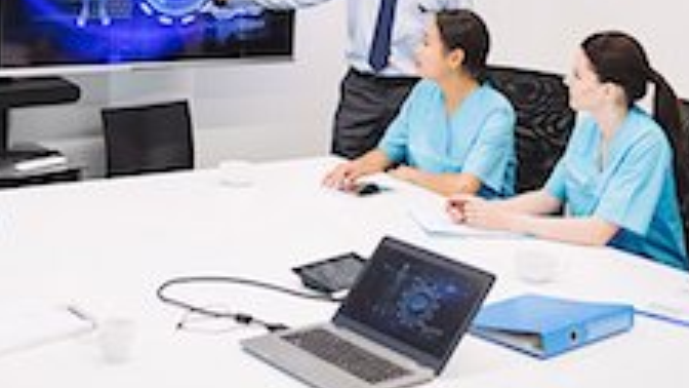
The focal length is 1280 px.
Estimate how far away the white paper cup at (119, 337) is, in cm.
221.5
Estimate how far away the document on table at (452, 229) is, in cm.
312.1
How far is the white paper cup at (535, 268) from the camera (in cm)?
274.8
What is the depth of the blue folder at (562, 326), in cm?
240.0
